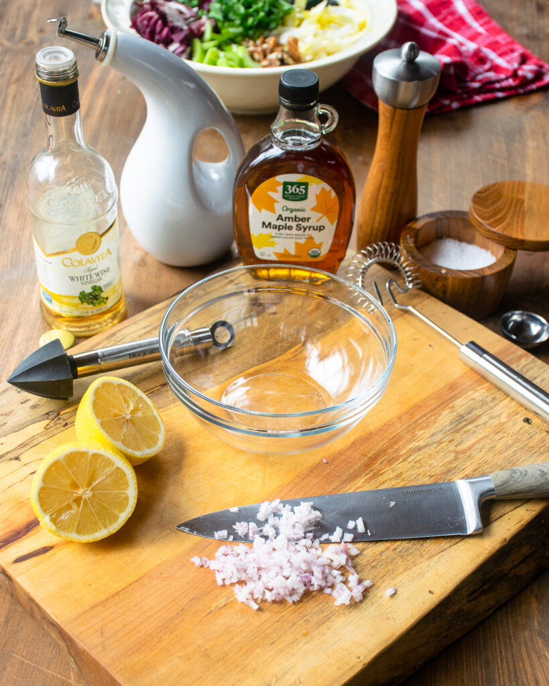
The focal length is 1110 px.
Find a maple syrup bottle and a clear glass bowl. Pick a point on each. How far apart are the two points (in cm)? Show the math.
Maple syrup bottle: pixel (295, 184), depth ≈ 82.8 cm
Clear glass bowl: pixel (279, 355), depth ≈ 83.5 cm
Gap in the image plane ≈ 12.8 cm
Depth gap = 83.5 - 82.8 = 0.7 cm
Straight-line distance = √(gap in the image plane² + depth gap²) = √(12.8² + 0.7²) = 12.8 cm
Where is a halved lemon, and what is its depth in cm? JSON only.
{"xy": [84, 492], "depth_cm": 69.4}
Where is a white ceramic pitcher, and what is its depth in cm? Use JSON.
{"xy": [167, 158], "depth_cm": 84.6}
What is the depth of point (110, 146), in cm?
104.8
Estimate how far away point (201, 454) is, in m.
0.753
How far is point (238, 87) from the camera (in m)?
1.005
